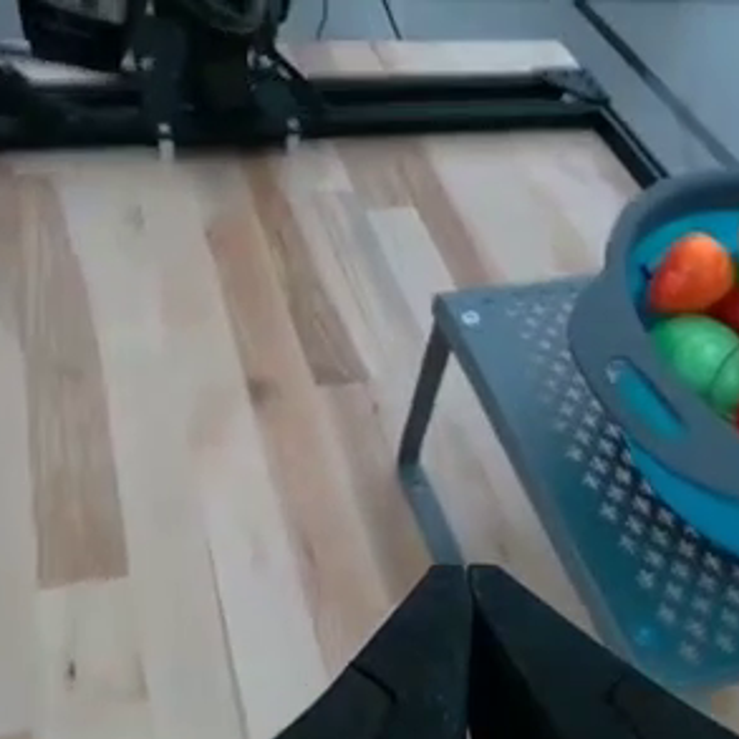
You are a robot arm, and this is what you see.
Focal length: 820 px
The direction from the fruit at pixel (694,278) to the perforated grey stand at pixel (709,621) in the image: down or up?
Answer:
down
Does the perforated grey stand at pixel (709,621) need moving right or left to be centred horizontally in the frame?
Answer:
left
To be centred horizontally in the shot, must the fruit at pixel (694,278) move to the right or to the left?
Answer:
left
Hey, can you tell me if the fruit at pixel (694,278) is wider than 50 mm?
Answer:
no
